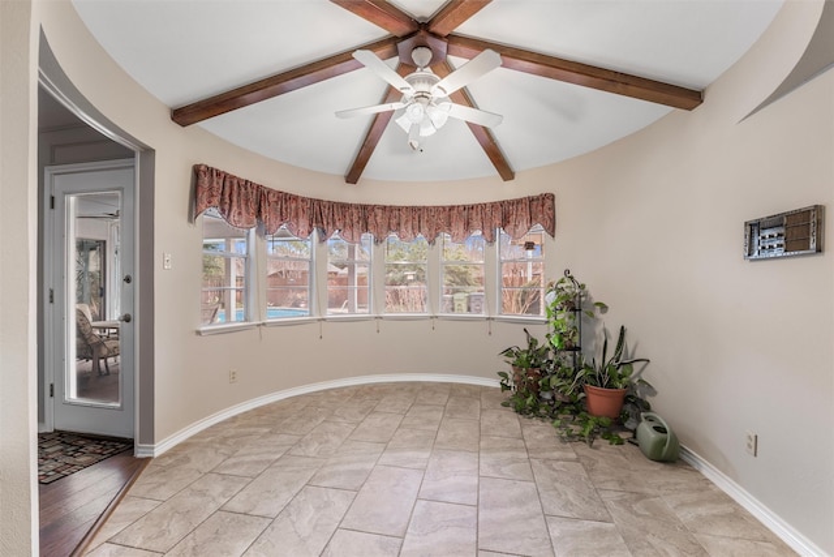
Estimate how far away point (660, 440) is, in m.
2.471
